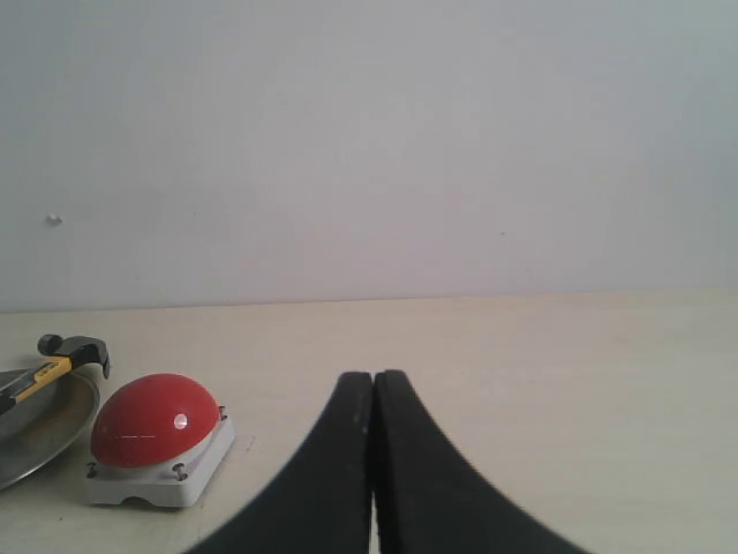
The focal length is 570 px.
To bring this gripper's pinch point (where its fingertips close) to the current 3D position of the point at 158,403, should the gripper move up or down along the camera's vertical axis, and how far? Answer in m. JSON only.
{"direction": "down", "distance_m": 0.072}

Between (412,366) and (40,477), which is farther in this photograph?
(412,366)

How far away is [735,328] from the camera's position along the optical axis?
579mm

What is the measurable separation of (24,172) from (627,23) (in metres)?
0.673

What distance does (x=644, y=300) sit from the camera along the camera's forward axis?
64.9cm

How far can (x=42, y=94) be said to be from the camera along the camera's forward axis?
62.6 cm

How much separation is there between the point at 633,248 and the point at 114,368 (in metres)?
0.583

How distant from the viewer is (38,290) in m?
0.722

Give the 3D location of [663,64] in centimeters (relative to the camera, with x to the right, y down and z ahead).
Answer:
(30.0, -19.3, 58.1)

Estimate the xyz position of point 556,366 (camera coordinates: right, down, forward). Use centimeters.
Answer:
(17.7, 10.4, 53.3)

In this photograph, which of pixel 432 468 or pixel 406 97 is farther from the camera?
pixel 406 97

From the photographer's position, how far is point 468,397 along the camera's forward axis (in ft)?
1.625

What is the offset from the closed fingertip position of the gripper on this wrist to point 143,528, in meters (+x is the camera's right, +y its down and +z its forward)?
(-0.152, 0.149, 0.265)

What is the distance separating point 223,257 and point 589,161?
0.436 meters

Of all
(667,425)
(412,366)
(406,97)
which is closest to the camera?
(667,425)

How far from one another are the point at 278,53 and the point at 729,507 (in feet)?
1.785

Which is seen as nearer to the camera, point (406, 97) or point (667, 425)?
point (667, 425)

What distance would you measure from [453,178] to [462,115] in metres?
0.069

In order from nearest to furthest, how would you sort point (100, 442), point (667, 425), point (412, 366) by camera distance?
point (100, 442) < point (667, 425) < point (412, 366)

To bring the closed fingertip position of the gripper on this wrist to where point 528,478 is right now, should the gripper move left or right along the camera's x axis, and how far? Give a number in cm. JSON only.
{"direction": "right", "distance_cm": 11.2}

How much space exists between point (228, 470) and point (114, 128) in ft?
1.332

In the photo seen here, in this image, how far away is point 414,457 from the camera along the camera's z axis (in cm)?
8.3

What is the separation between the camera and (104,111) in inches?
24.79

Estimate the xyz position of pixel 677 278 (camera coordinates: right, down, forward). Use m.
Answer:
(0.363, 0.027, 0.671)

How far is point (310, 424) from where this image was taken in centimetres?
47.6

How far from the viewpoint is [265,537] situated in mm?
63

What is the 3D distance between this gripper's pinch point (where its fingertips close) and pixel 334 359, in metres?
0.457
